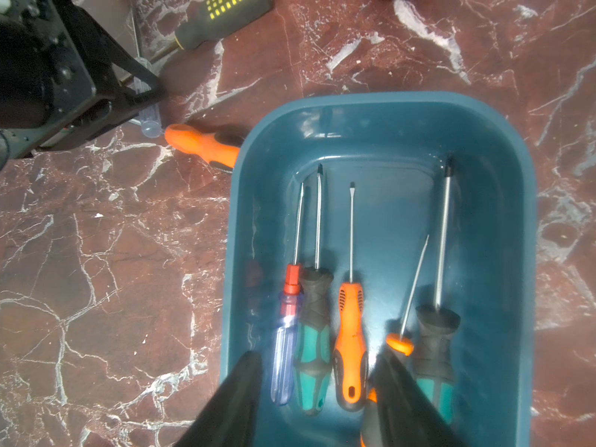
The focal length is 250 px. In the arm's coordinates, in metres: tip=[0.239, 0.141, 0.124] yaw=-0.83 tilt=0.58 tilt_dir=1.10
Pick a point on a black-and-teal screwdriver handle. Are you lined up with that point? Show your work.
Black-and-teal screwdriver handle: at (438, 323)
Where the gripper would land: (346, 303)
Gap right in the picture ≈ 0.062 m
Gap up in the picture ≈ -0.006 m
Picture right, in the arm's axes = (cos(yaw), sin(yaw)) = (cos(-0.83), sin(-0.83)) = (0.675, -0.738)
Picture up, in the arm's axes = (-sin(yaw), cos(yaw)) = (0.738, 0.675)
Move = gap right × picture right + gap up × picture up = 0.062 × (0.675, -0.738) + (-0.006) × (0.738, 0.675) = (0.037, -0.050) m
Goal = tip + move = (0.239, 0.141) + (0.037, -0.050) = (0.276, 0.091) m
Length of the move = √(0.037² + (-0.050)²) = 0.062 m
Lined up (within 0.02 m)? 0.062 ≥ 0.02, so no
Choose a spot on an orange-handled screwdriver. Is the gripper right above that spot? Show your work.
Orange-handled screwdriver: at (351, 346)
Where the gripper would land: (346, 303)
Gap right in the picture ≈ 0.003 m
Gap up in the picture ≈ -0.029 m
Picture right, in the arm's axes = (cos(yaw), sin(yaw)) = (cos(-0.83), sin(-0.83)) = (0.675, -0.738)
Picture up, in the arm's axes = (-sin(yaw), cos(yaw)) = (0.738, 0.675)
Move = gap right × picture right + gap up × picture up = 0.003 × (0.675, -0.738) + (-0.029) × (0.738, 0.675) = (-0.019, -0.022) m
Goal = tip + move = (0.239, 0.141) + (-0.019, -0.022) = (0.220, 0.119) m
Length of the move = √((-0.019)² + (-0.022)²) = 0.029 m
Lined up (within 0.02 m)? 0.029 ≥ 0.02, so no
